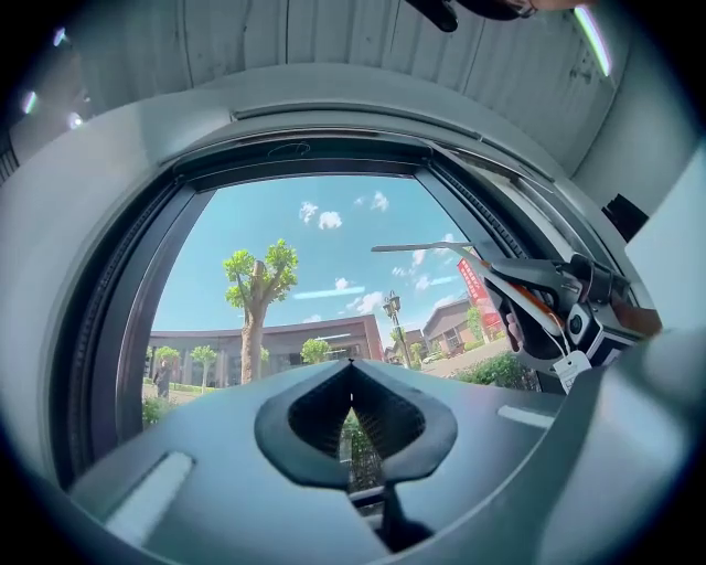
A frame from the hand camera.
Point (214, 158) or point (491, 270), farther from camera?
A) point (214, 158)
B) point (491, 270)
A)
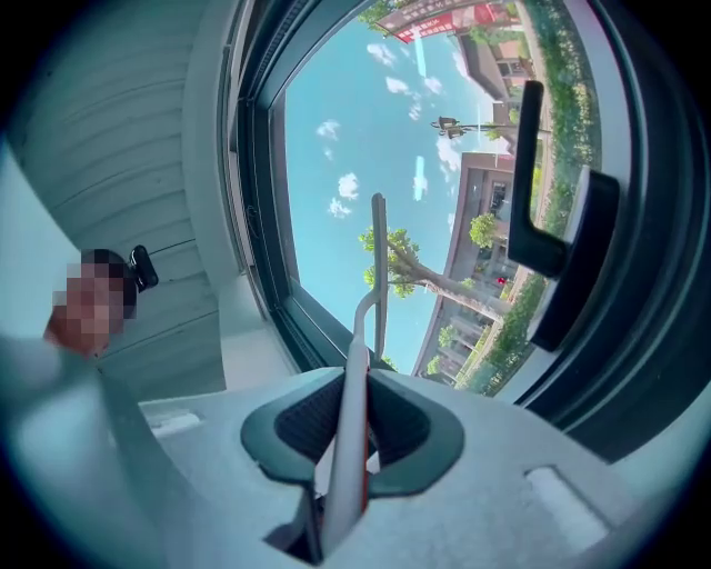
Point (260, 243) or point (218, 260), farther from camera?
A) point (260, 243)
B) point (218, 260)
B)
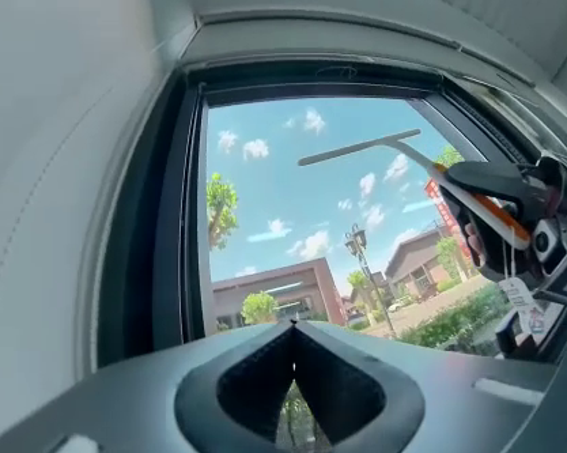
Point (263, 95) or point (204, 82), farther from camera?
A) point (263, 95)
B) point (204, 82)
A)
